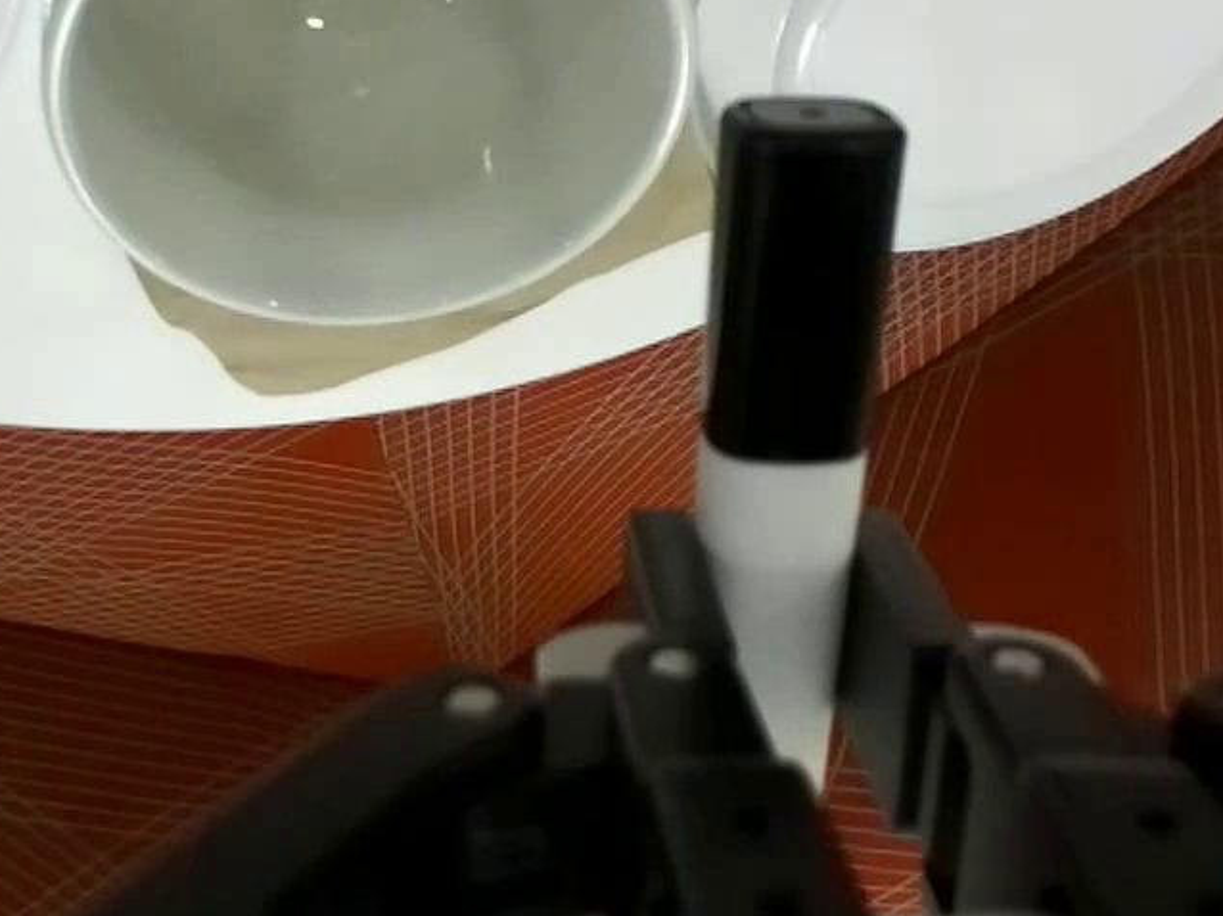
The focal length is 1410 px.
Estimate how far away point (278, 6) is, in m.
0.322
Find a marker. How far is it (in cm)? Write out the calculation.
Position in the image: (811, 150)
Edge pixels: (705, 427), (865, 446)
Span in pixels = sqrt((865 - 705)^2 + (446 - 427)^2) = 161 px
Physical span: about 1.7 cm
Distance = focal length * physical span / span in pixels = 1410 * 1.7 / 161 = 14.9 cm
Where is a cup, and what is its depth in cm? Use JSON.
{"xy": [378, 20], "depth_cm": 33.1}
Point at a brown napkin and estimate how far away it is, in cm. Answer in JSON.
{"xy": [284, 355], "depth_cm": 45.9}
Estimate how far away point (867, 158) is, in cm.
14.1
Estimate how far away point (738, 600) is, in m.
0.157
